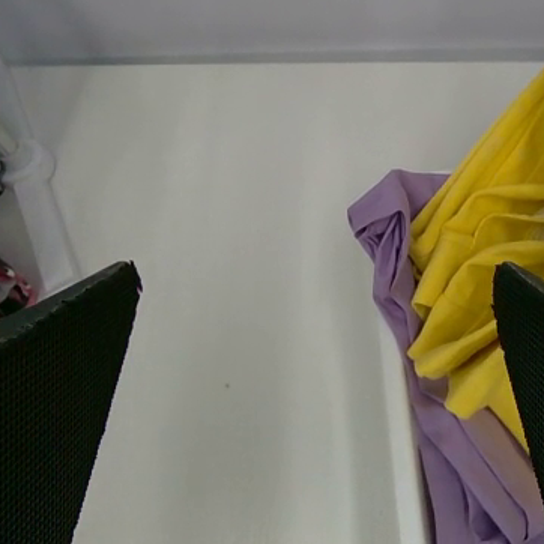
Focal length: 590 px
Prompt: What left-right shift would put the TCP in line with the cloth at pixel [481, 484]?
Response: From here, 9.0 cm right.

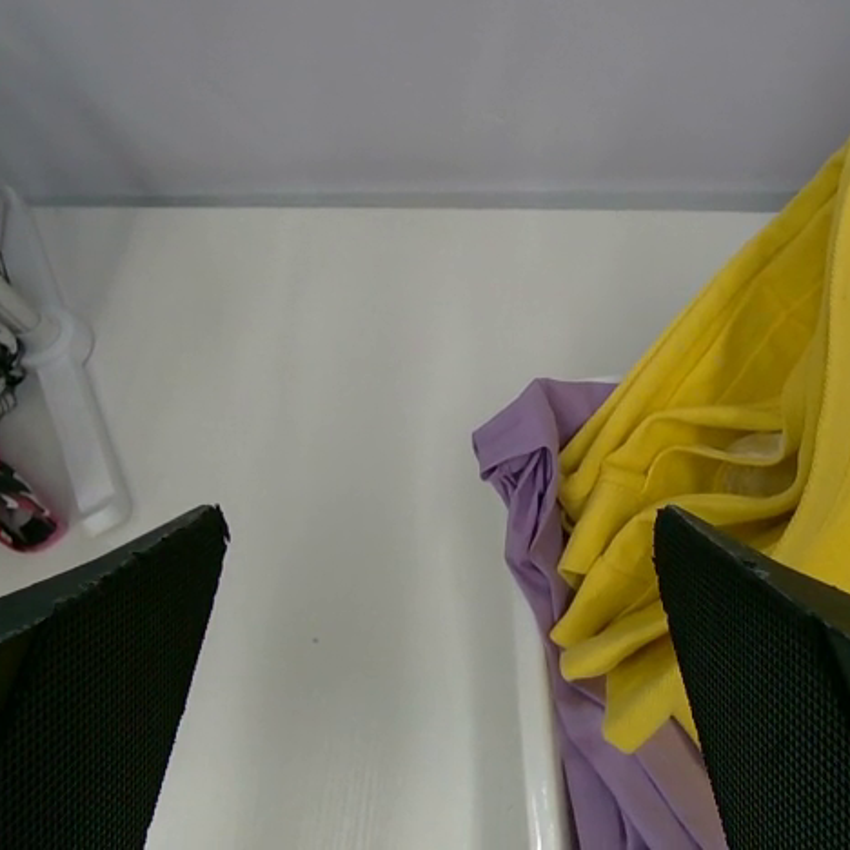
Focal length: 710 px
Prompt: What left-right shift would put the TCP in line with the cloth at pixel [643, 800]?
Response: From here, 8.4 cm right.

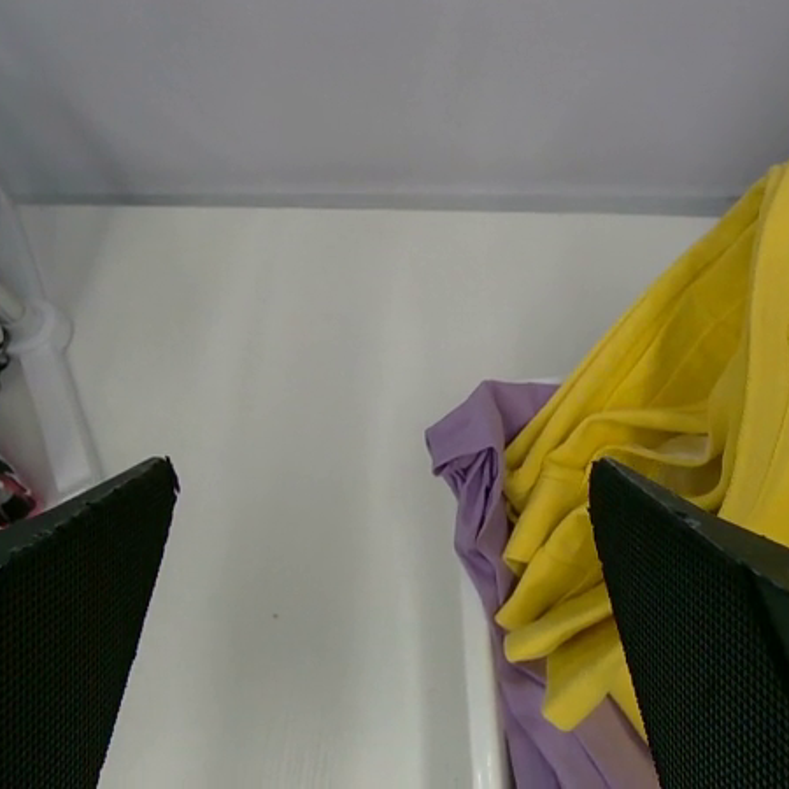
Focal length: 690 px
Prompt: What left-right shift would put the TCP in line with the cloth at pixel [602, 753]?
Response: From here, 10.0 cm right.

